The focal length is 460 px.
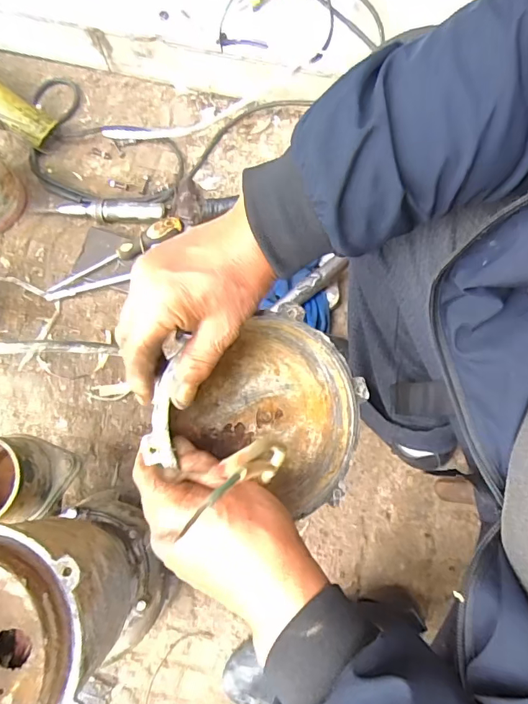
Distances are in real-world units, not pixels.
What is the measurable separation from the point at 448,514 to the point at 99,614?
48.7 cm

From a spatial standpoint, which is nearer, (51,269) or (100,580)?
(100,580)

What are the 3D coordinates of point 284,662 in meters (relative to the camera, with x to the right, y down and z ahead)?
(0.011, 0.165, 0.245)

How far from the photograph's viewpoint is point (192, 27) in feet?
2.47

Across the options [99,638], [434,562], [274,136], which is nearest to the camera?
[99,638]

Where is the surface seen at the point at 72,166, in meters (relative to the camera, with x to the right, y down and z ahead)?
(-0.334, -0.325, 0.804)

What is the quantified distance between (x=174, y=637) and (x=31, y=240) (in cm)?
65.0

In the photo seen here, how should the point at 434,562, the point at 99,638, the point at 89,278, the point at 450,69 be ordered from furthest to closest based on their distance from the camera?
1. the point at 89,278
2. the point at 434,562
3. the point at 99,638
4. the point at 450,69

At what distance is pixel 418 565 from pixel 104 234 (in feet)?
2.27

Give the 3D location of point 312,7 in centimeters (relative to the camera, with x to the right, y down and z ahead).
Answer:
(7.8, -55.8, 74.7)

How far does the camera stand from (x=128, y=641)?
512 mm

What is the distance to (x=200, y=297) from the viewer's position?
29.6cm

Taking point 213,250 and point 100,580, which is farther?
point 100,580

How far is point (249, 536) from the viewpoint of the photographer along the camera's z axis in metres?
0.28

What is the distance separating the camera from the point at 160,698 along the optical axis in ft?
1.98

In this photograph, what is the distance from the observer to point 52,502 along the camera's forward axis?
545mm

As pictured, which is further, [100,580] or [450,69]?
[100,580]

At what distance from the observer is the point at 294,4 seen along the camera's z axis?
741 millimetres

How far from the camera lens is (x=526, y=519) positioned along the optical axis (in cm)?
25.6

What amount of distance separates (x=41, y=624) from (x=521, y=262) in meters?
0.35

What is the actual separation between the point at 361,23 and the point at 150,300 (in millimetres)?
748

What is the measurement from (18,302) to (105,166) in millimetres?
279

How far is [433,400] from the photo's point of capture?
43.6 cm
